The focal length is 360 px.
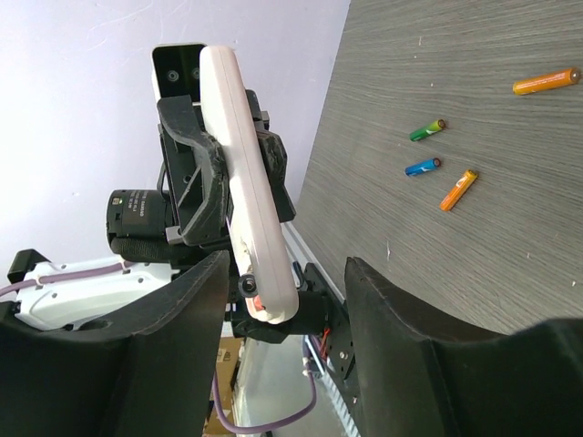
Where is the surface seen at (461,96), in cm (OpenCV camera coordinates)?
(16.1, -11.7, 33.7)

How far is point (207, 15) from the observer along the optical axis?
1.955 feet

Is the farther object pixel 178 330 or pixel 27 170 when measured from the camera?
pixel 27 170

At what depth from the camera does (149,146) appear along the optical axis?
2.156 feet

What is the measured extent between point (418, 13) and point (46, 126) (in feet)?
1.980

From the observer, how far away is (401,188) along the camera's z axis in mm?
406

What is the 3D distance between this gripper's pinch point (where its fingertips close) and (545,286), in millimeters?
202

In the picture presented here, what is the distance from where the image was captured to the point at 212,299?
11.9 cm

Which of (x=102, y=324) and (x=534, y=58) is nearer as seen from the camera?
(x=102, y=324)

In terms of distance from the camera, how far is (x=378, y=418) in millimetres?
93

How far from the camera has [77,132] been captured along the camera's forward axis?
0.617m

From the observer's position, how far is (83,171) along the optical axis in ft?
2.118

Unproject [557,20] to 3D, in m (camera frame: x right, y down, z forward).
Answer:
(0.193, -0.145, 0.258)

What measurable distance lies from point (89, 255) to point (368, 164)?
1.904ft

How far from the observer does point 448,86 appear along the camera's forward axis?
35.5cm

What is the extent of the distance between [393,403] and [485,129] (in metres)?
0.293

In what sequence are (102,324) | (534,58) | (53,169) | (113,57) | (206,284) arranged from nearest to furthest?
(102,324) < (206,284) < (534,58) < (113,57) < (53,169)

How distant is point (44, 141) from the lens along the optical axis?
61.0 cm

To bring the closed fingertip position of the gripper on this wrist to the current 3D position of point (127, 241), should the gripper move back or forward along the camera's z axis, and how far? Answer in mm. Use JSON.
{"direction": "forward", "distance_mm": 135}

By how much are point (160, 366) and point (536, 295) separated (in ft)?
0.871

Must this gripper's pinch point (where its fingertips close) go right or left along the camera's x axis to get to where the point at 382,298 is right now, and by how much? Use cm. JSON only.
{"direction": "right", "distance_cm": 2.7}

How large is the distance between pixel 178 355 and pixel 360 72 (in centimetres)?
52.8

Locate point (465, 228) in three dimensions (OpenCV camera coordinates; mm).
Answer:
(152, 9, 314)

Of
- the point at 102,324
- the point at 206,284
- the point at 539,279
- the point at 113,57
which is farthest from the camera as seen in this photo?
the point at 113,57

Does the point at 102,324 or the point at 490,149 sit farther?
the point at 490,149

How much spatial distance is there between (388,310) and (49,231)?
2.501ft

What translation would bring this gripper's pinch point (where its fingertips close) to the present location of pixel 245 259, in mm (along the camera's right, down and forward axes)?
(-18, 1, 10)
